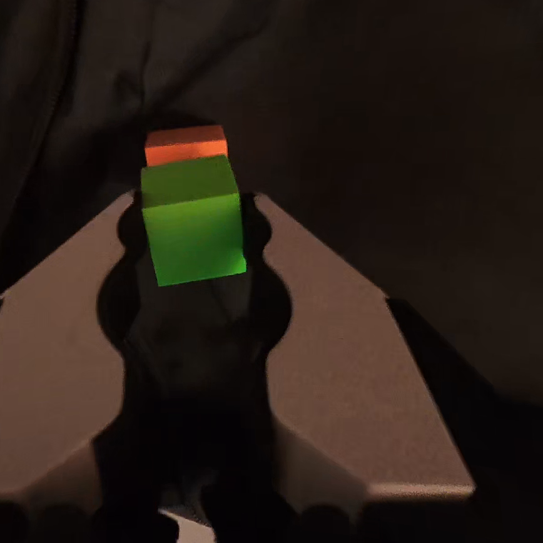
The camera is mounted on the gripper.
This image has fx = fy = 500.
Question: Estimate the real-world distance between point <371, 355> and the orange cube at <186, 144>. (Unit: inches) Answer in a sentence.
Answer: In the real scene, point <371, 355> and the orange cube at <186, 144> are separated by 3.6 inches, point to point.

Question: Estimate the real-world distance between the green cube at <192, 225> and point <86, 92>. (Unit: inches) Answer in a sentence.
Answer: In the real scene, the green cube at <192, 225> and point <86, 92> are separated by 1.9 inches, point to point.

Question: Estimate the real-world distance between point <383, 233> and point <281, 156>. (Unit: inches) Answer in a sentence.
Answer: In the real scene, point <383, 233> and point <281, 156> are separated by 1.7 inches, point to point.

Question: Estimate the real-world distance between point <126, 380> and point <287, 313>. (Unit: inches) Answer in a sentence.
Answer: In the real scene, point <126, 380> and point <287, 313> are separated by 1.3 inches, point to point.

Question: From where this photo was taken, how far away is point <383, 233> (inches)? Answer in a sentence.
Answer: The picture puts point <383, 233> at a depth of 6.7 inches.

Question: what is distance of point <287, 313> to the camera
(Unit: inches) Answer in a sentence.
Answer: Looking through the camera, point <287, 313> is about 3.7 inches away.

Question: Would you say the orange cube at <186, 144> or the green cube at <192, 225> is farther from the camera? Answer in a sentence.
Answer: Checking the orange cube at <186, 144> against the green cube at <192, 225>, the farther from the camera turns out to be the orange cube.

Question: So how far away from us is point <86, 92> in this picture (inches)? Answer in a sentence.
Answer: In this image, the depth of point <86, 92> is roughly 5.2 inches.

